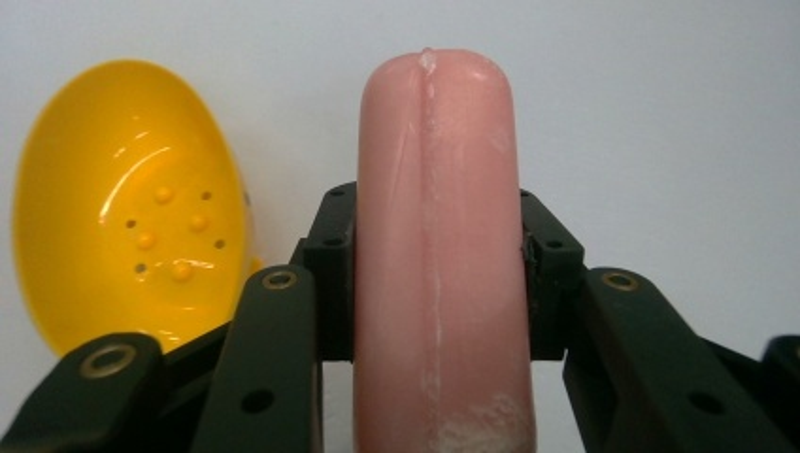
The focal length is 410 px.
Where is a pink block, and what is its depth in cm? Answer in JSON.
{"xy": [442, 363], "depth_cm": 7.0}
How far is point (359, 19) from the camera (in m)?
0.25
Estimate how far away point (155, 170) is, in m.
0.17
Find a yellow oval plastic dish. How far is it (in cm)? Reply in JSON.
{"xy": [136, 261], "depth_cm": 16.4}
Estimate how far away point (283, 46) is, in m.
0.24
